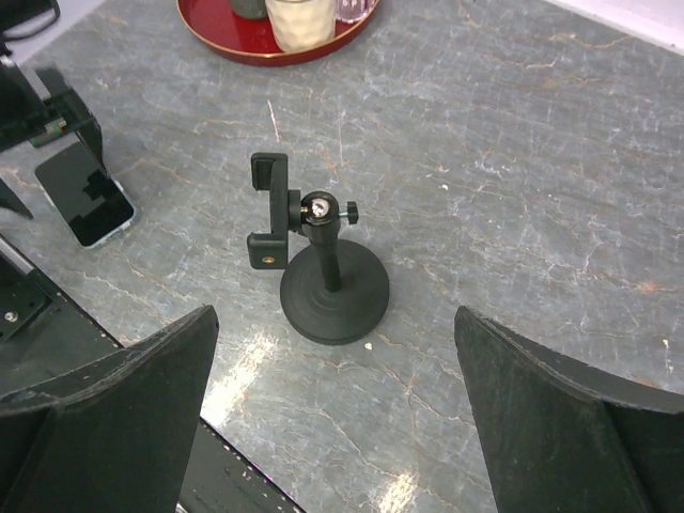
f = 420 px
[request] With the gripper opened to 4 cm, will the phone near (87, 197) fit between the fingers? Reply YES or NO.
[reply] NO
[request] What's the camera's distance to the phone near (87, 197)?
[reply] Maybe 48.7 cm.
